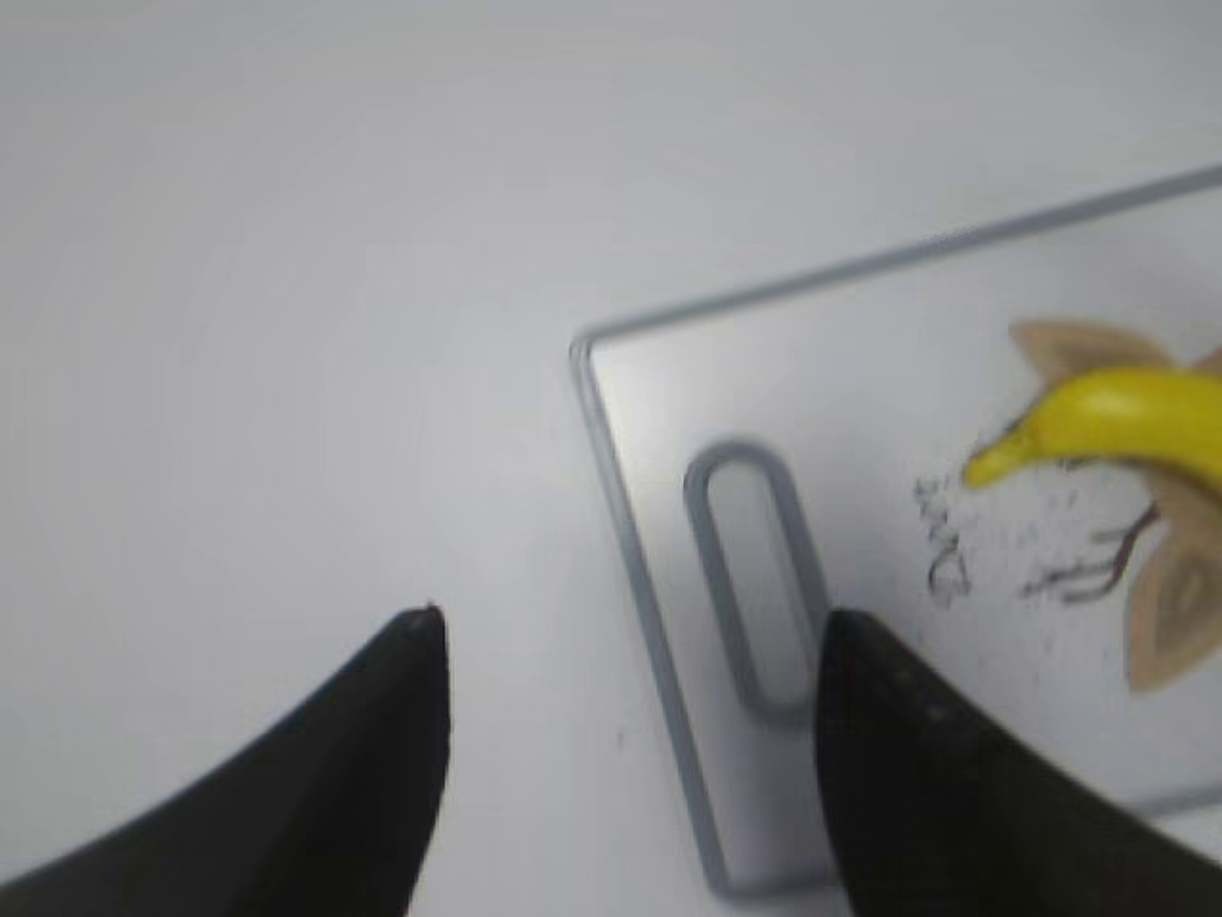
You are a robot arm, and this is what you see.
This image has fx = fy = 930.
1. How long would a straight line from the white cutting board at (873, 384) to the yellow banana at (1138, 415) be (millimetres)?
About 81 mm
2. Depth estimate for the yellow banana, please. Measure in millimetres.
About 292 mm
